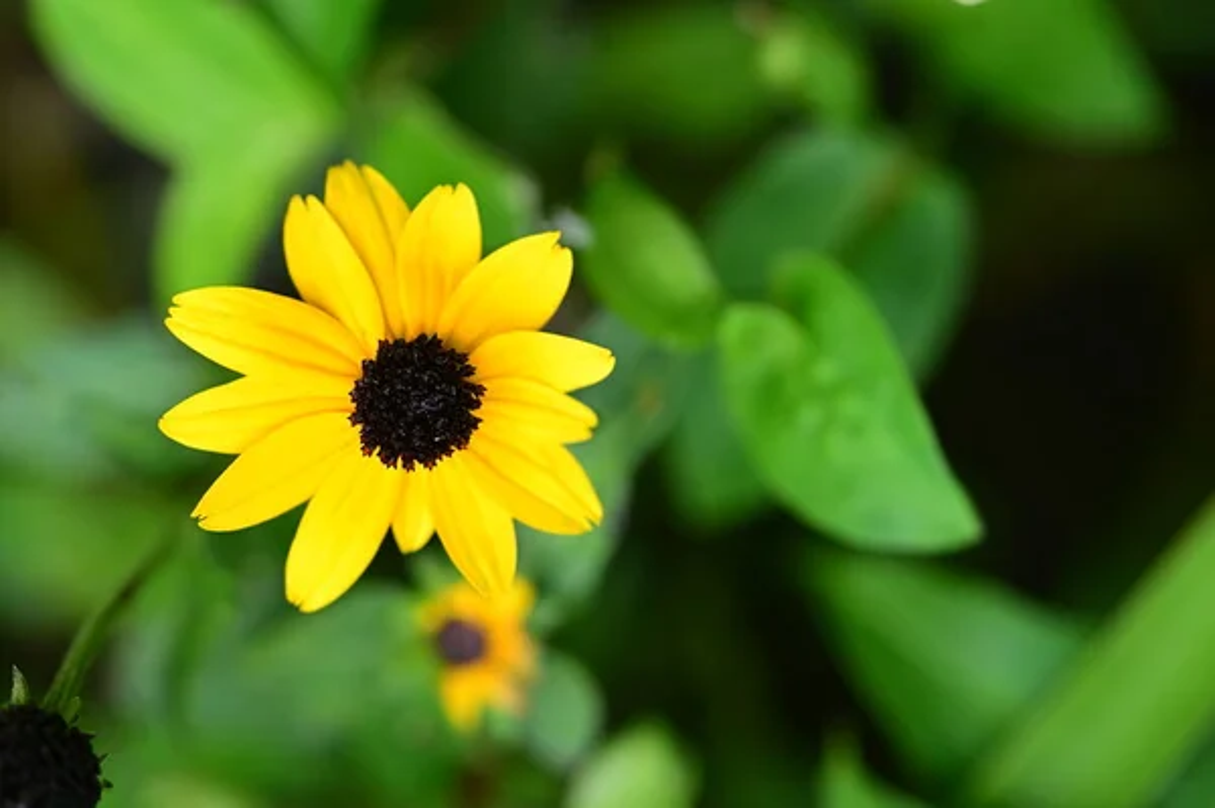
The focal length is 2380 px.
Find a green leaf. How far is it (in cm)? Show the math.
Position in the image: (608, 464)
Edge pixels: (547, 626), (653, 343)
Size in pixels = sqrt((653 - 547)^2 + (626 - 343)^2) = 302 px
Actual size: about 4.0 cm
Distance from the camera = focal length * actual size / size in pixels = 2380 * 4.0 / 302 = 31.5 cm
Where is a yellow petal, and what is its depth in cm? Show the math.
Position in the image: (262, 333)
Edge pixels: (169, 312), (363, 355)
Size in pixels = sqrt((363 - 169)^2 + (355 - 312)^2) = 199 px
Actual size: about 2.2 cm
Distance from the camera = focal length * actual size / size in pixels = 2380 * 2.2 / 199 = 26.3 cm
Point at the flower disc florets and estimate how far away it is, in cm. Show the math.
Position in the image: (416, 401)
Edge pixels: (383, 462), (446, 347)
Size in pixels = sqrt((446 - 383)^2 + (462 - 347)^2) = 131 px
Actual size: about 1.5 cm
Distance from the camera = focal length * actual size / size in pixels = 2380 * 1.5 / 131 = 27.3 cm
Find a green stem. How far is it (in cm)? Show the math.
Position in the image: (98, 636)
Edge pixels: (47, 709), (175, 531)
Size in pixels = sqrt((175 - 47)^2 + (709 - 531)^2) = 219 px
Actual size: about 2.4 cm
Distance from the camera = focal length * actual size / size in pixels = 2380 * 2.4 / 219 = 26.1 cm
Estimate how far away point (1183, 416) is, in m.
0.407
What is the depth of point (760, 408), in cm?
30.3
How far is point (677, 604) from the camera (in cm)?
38.3
